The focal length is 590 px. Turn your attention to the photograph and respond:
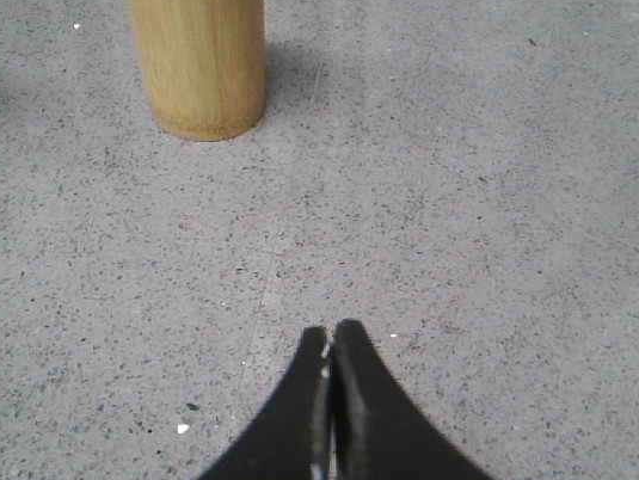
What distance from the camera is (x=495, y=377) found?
300 mm

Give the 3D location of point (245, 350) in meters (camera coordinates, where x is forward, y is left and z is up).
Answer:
(0.300, 0.037, -0.055)

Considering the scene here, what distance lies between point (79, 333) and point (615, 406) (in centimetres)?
26.8

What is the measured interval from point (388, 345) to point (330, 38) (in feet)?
0.88

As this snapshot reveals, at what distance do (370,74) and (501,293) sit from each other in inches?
7.90

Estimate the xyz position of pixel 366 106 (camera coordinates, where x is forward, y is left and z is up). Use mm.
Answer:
(419, -34, 96)

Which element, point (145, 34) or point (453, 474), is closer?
point (453, 474)

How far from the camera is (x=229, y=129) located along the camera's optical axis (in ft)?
1.25

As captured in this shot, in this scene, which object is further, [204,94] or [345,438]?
[204,94]

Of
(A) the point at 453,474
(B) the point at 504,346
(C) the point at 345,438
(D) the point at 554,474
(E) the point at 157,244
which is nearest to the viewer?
(A) the point at 453,474

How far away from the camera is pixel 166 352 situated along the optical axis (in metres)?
0.30

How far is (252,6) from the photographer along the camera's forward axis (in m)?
0.33

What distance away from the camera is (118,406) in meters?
0.28

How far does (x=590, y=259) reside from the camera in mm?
349

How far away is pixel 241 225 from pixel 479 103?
8.10 inches

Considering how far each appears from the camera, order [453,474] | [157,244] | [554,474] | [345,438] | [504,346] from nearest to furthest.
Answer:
1. [453,474]
2. [345,438]
3. [554,474]
4. [504,346]
5. [157,244]

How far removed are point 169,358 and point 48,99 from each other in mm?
214

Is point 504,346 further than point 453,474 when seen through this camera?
Yes

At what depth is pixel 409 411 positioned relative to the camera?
82mm

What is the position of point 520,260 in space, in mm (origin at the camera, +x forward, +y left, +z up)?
(345, -118, -12)

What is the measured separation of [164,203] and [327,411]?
28.6 centimetres

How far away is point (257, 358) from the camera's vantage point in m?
0.30

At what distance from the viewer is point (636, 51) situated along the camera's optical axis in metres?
0.48
